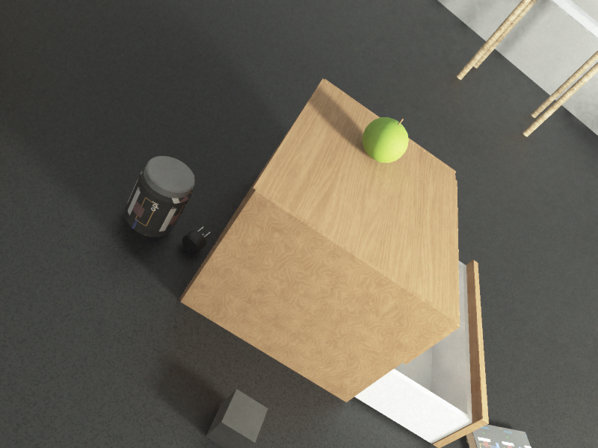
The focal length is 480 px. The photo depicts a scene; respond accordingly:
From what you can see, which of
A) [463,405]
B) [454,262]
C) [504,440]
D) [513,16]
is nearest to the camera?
[454,262]

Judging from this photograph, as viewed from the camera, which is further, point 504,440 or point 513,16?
point 513,16

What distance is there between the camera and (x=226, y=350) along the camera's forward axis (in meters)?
0.639

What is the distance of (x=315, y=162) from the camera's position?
2.015ft

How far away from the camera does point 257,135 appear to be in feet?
3.304

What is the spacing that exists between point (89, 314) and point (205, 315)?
5.81 inches

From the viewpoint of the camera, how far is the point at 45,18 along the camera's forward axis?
35.15 inches

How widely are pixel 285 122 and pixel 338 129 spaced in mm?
416

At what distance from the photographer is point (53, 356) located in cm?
52.3

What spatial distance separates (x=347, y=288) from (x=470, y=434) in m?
0.387

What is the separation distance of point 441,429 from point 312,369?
0.207 metres

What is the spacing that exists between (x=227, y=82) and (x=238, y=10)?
405mm

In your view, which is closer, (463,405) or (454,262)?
(454,262)

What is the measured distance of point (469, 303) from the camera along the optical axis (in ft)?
2.748

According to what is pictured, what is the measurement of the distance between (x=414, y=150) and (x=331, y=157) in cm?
21.7

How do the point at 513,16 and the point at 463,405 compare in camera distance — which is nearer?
the point at 463,405

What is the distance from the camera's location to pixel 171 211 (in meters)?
0.658

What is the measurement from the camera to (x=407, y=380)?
2.122 feet

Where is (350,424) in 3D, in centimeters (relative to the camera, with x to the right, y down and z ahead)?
(7.2, 27.7, 66.5)

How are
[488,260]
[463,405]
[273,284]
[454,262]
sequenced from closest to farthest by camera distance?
[273,284]
[454,262]
[463,405]
[488,260]

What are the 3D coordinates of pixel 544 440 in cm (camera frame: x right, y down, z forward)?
(43.6, 38.4, 85.6)

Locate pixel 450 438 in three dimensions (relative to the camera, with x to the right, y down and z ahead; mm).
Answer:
(216, 307, 688)

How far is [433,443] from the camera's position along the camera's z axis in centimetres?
70.6
